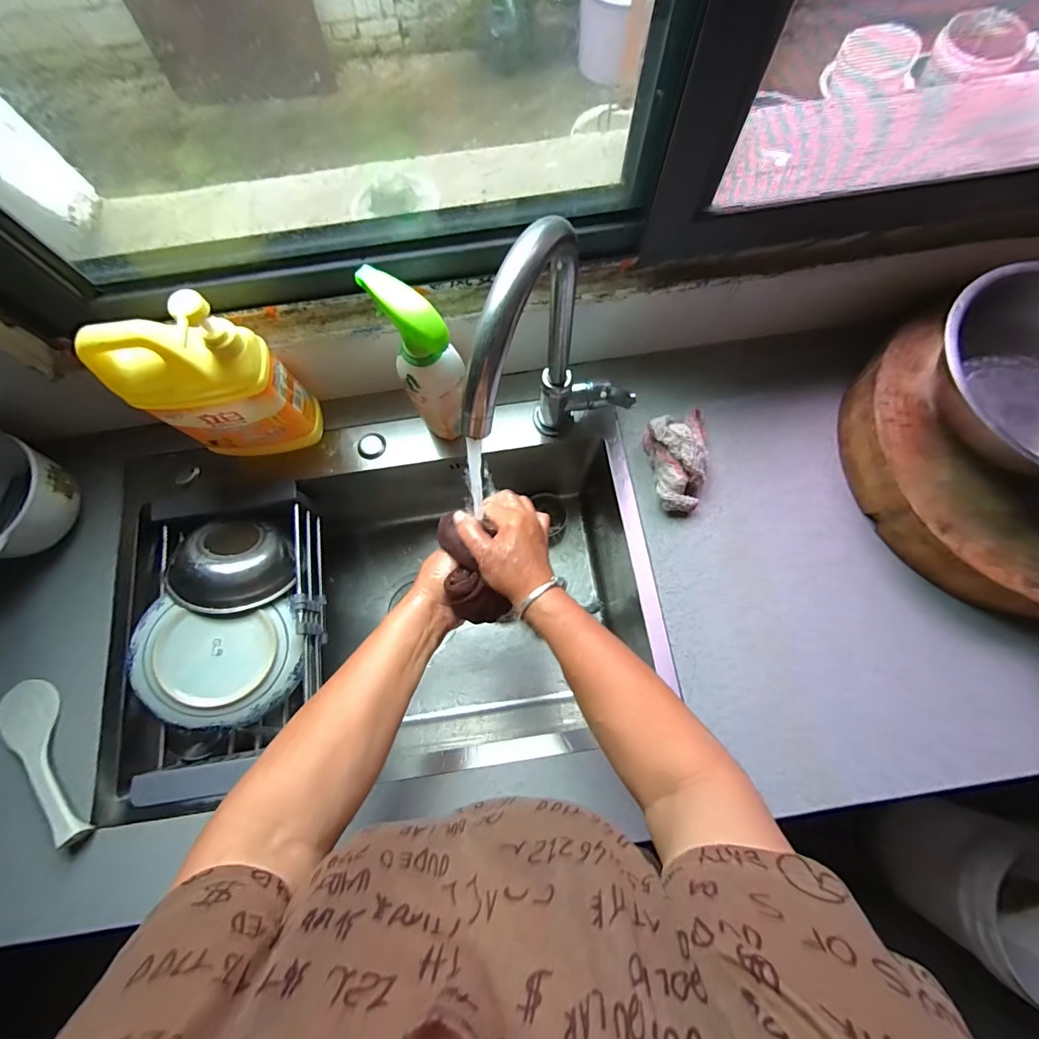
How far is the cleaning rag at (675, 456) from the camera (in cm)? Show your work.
Opposite edges: (669, 415), (689, 515)
True span ≈ 12.9 cm
Span in the image = √((689 - 669)² + (515 - 415)²) = 102 px
Focal length ≈ 450 px
Distance = focal length × true span / span in the image = 450 × 12.9 / 102 = 56.9 cm
